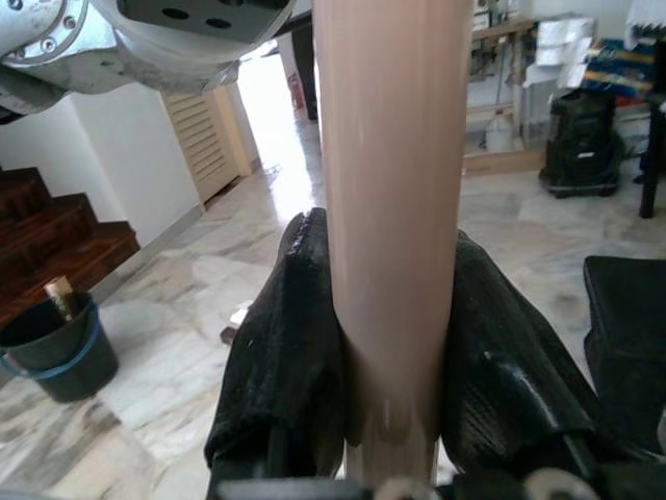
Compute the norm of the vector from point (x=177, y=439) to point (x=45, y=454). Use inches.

about 15.3 in

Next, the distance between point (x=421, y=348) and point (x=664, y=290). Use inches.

about 42.4 in

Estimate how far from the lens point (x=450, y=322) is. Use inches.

about 2.4 in

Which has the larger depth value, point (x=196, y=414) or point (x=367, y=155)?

point (x=196, y=414)

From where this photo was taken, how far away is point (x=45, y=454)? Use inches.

about 44.8 in

